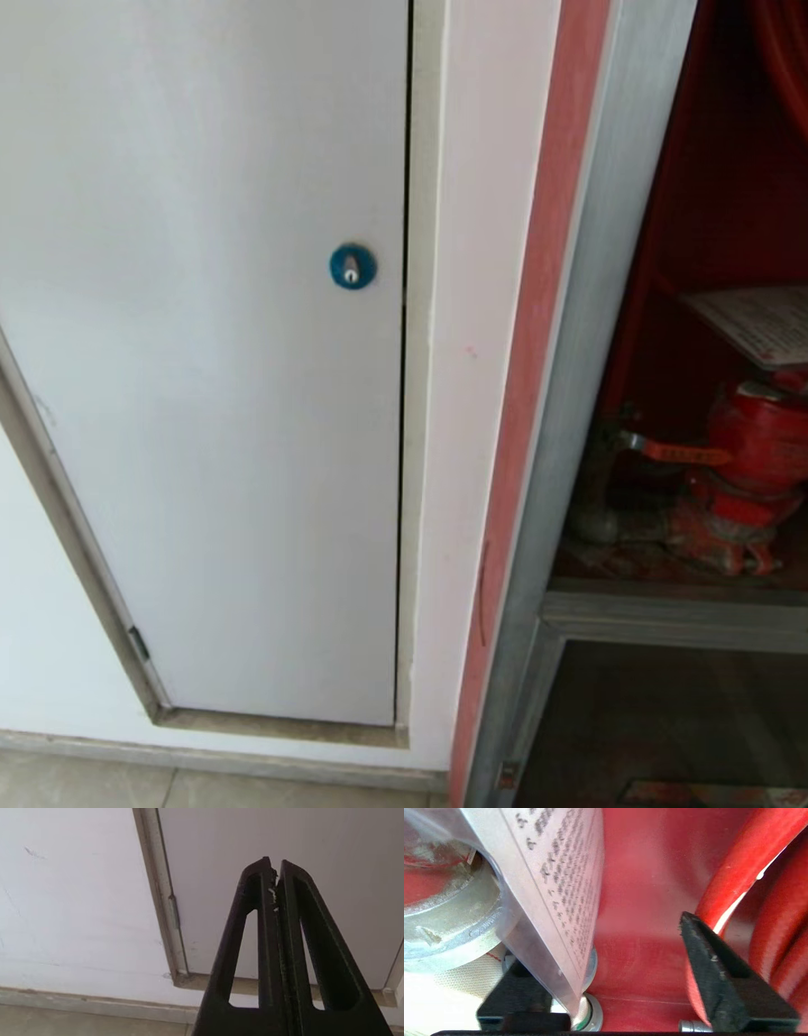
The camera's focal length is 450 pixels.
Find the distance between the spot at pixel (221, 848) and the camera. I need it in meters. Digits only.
0.83
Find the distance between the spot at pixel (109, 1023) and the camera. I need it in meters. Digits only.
1.33
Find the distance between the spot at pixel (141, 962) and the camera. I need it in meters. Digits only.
1.13
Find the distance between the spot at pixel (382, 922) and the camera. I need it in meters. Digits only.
0.91
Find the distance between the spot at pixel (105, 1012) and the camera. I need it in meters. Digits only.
1.33
